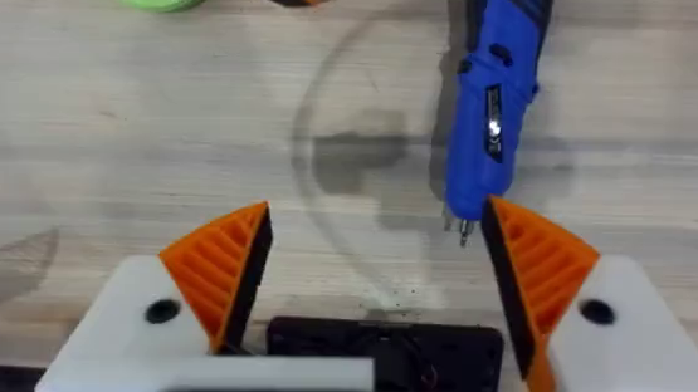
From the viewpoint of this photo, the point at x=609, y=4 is 0.31 meters away.
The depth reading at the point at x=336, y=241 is 0.38 meters.
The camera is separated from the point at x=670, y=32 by 0.31 meters.
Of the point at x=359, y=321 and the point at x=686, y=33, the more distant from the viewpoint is the point at x=359, y=321.
